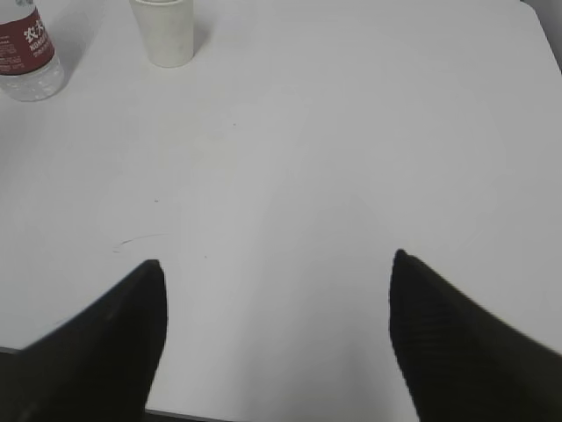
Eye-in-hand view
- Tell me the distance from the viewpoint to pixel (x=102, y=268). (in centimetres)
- 35.4 cm.
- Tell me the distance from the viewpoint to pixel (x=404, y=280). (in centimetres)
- 10.8 cm.
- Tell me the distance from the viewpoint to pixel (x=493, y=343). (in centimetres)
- 7.7 cm.
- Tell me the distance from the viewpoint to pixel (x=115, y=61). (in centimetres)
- 50.7 cm.
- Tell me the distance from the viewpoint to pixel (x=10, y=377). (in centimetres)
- 6.7 cm.
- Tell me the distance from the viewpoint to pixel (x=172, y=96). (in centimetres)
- 47.9 cm.
